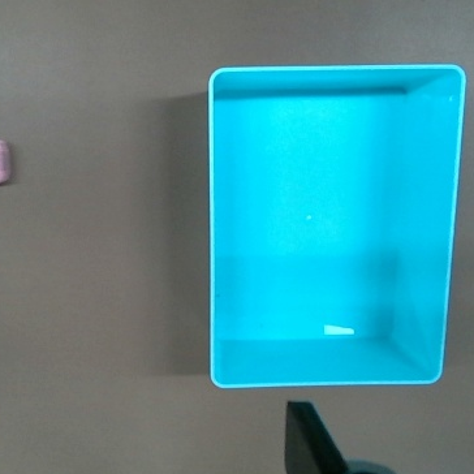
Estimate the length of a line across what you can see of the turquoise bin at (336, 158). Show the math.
True size ≈ 25.0 cm
Opposite edges: (211, 227), (453, 225)
Size in the image = √((453 - 211)² + (227 - 225)²) = 242 px
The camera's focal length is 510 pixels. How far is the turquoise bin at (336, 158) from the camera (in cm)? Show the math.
Distance = focal length · true size / size in the image = 510 · 25.0 / 242 = 52.7 cm
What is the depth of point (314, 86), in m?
0.545
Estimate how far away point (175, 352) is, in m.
0.610
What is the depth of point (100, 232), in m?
0.589
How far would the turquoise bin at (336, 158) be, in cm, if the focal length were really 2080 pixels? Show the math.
Distance = focal length · true size / size in the image = 2080 · 25.0 / 242 = 214.9 cm
